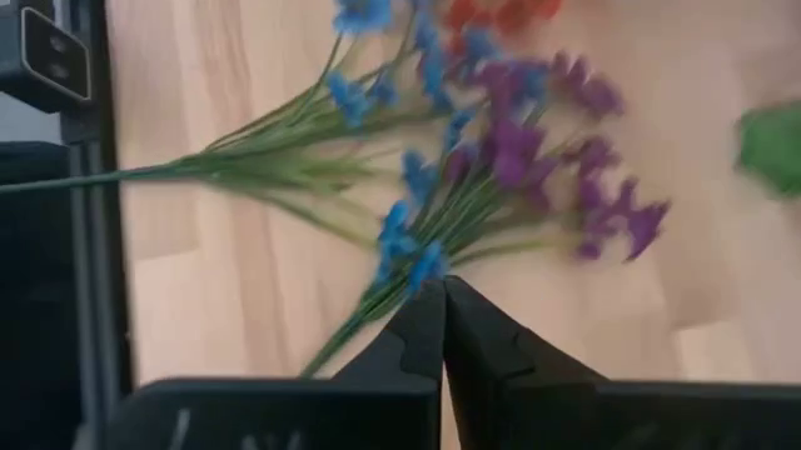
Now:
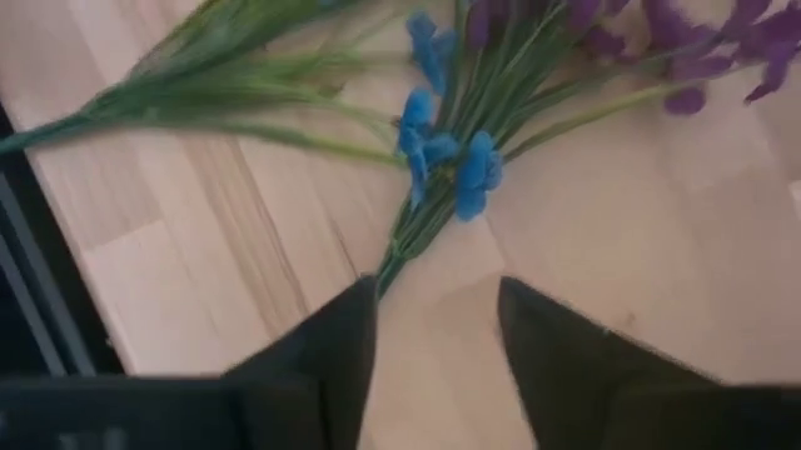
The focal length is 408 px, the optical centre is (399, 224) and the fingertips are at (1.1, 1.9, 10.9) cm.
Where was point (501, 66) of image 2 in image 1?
[459, 198]
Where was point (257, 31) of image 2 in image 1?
[301, 138]
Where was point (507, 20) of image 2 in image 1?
[474, 167]
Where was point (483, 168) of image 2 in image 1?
[429, 267]
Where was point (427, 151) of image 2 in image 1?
[393, 247]
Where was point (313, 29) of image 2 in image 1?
[339, 144]
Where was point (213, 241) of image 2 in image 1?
[229, 276]
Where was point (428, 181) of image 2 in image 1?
[393, 267]
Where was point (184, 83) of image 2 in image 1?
[241, 161]
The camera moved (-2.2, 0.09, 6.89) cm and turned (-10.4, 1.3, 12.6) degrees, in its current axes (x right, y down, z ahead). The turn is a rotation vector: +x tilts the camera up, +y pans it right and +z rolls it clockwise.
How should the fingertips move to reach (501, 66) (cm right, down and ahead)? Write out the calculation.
In image 1: (459, 198)
Lens distortion: small
With the camera's turn undone = (459, 198) rotated by (10.4, -1.3, -12.6) degrees = (436, 111)
Shift in x = 436 - 501 = -65 px
Pixels from centre = 436 - 399 = 37 px
Depth = (focal length * move right - pixels from centre * move ahead) / shift = (408 * (-2.2) - 37 * 6.89) / (-65) = (-897.6 - 254.93) / (-65) = -1152.53 / (-65) = 17.7 cm
Right of the camera = (x - centre x) * depth / focal length = (501 - 399) * 17.7 / 408 = 4.4 cm
Down from the camera = (y - centre y) * depth / focal length = (66 - 224) * 17.7 / 408 = -6.9 cm
From the fingertips = (right, down, depth) - fingertips = (4.4, -6.9, 17.7) - (1.1, 1.9, 10.9) = (3.3, -8.8, 6.8) cm
Between the fingers? no
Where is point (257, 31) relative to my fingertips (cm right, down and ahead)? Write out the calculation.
In image 1: (301, 138)
Lens distortion: small
With the camera's turn undone = (301, 138) rotated by (10.4, -1.3, -12.6) degrees = (260, 83)
Shift in y = 83 - 31 = 52 px
Pixels from centre = 83 - 224 = -141 px
Depth = (focal length * move down - pixels from centre * move ahead) / shift = (408 * 0.09 - (-141) * 6.89) / 52 = (36.72 - (-971.49)) / 52 = 1008.21 / 52 = 19.4 cm
Right of the camera = (x - centre x) * depth / focal length = (257 - 399) * 19.4 / 408 = -6.8 cm
Down from the camera = (y - centre y) * depth / focal length = (31 - 224) * 19.4 / 408 = -9.2 cm
From the fingertips = (right, down, depth) - fingertips = (-6.8, -9.2, 19.4) - (1.1, 1.9, 10.9) = (-7.9, -11.1, 8.5) cm
Between the fingers? no
